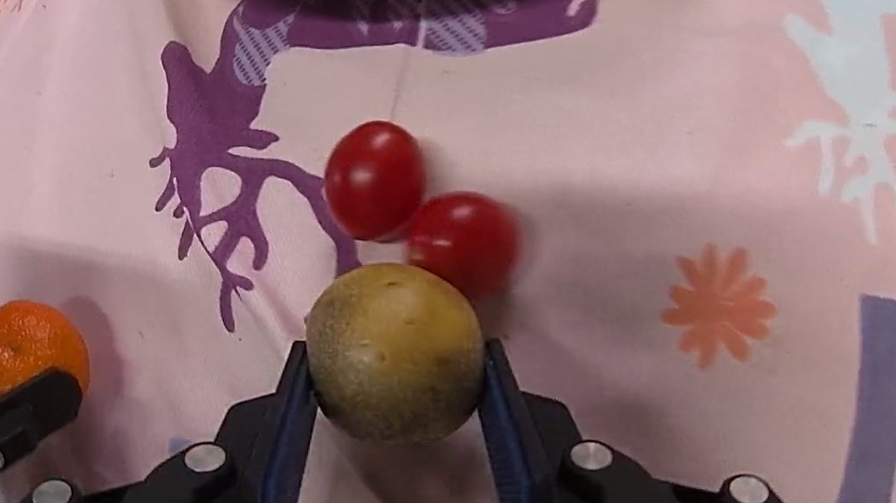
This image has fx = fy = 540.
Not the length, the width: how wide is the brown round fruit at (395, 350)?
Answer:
37 mm
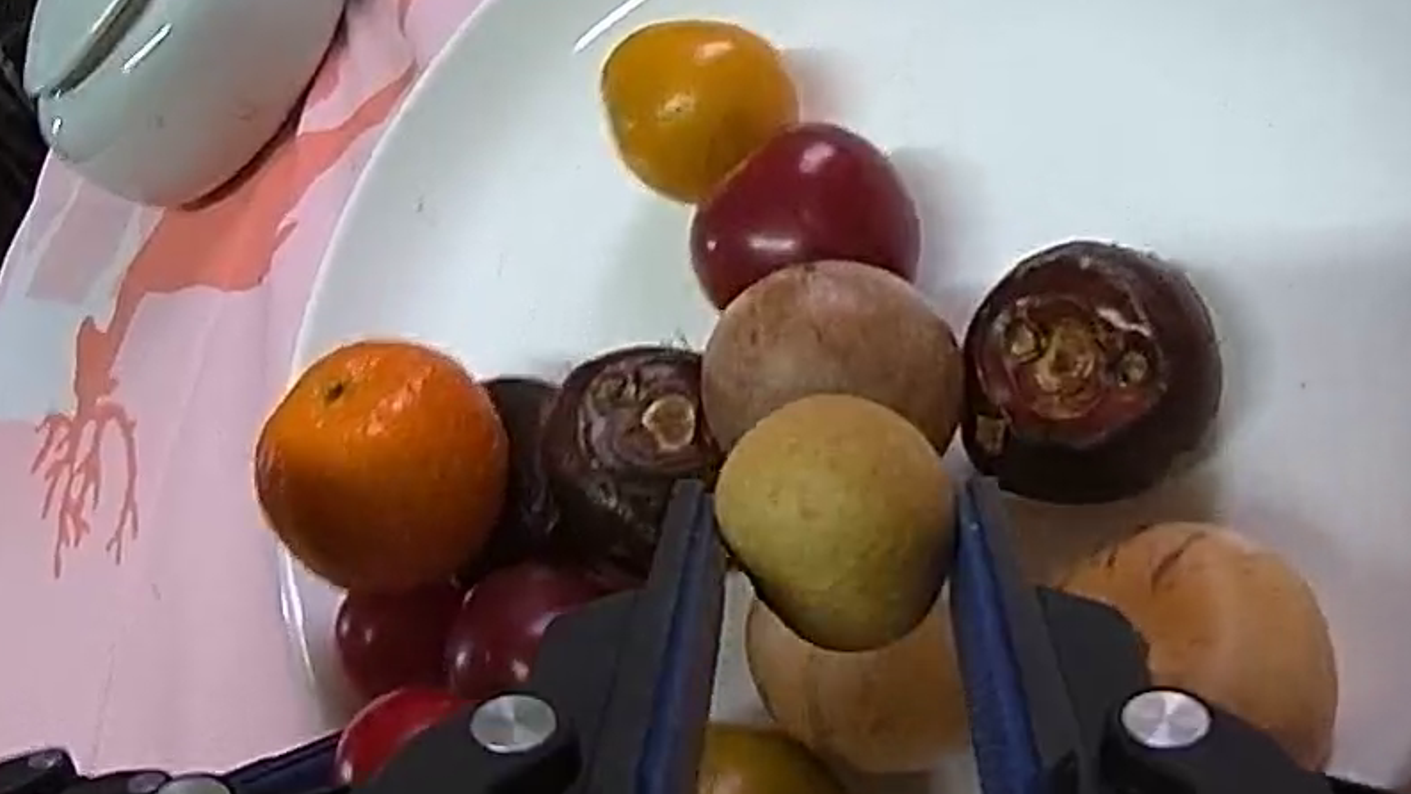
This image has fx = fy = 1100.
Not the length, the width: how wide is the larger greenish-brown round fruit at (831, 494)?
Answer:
24 mm
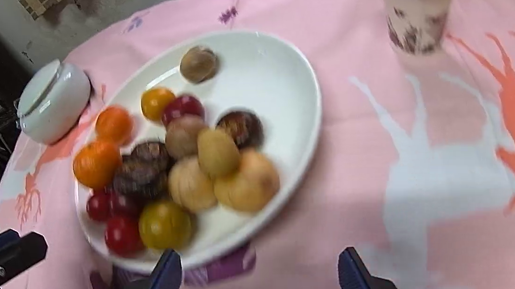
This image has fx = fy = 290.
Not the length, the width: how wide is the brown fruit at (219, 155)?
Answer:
26 mm
